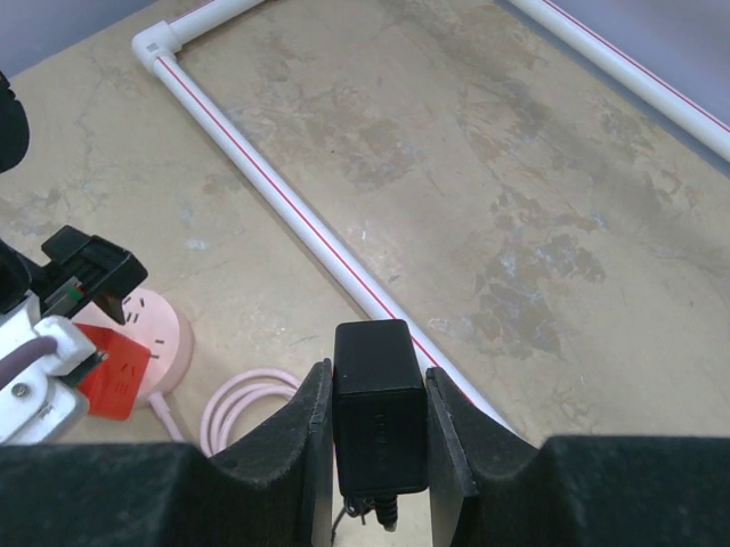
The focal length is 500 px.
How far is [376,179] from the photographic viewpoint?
19.77 inches

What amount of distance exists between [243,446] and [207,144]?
50.2 centimetres

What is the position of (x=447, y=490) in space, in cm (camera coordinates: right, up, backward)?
(1.4, -3.6, -8.1)

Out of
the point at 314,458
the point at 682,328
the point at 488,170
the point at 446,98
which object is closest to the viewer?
the point at 314,458

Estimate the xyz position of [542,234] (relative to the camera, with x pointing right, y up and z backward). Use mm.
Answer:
(171, 38, -469)

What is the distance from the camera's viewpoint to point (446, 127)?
52.4 centimetres

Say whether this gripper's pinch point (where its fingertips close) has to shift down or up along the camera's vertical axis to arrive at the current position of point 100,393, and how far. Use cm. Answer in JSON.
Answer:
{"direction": "down", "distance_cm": 5.8}

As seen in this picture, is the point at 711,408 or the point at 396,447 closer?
the point at 396,447

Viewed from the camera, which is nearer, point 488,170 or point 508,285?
point 508,285

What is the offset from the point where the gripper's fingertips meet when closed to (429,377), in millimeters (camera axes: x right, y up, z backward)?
(9, 3, 29)

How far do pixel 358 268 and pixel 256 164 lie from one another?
14.9cm

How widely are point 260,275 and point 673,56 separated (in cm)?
47.7

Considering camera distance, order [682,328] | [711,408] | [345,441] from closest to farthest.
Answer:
1. [345,441]
2. [711,408]
3. [682,328]

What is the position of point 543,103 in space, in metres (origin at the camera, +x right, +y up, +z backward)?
(0.195, 0.186, -0.530)

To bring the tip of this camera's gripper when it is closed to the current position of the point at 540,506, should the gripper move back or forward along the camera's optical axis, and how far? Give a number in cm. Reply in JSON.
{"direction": "back", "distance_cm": 10.6}

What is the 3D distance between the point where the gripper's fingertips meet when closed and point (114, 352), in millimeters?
291

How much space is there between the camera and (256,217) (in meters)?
0.492

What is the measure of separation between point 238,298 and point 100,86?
1.041ft

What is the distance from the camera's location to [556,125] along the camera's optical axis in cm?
51.8

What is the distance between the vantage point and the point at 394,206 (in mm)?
489

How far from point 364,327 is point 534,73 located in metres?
0.494

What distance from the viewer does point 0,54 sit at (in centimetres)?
58.4

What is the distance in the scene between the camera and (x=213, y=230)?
0.490m

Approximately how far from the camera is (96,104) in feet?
1.846

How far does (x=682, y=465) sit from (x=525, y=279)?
1.436 feet

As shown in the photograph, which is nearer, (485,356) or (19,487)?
(19,487)

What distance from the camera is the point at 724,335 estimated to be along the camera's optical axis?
418 mm
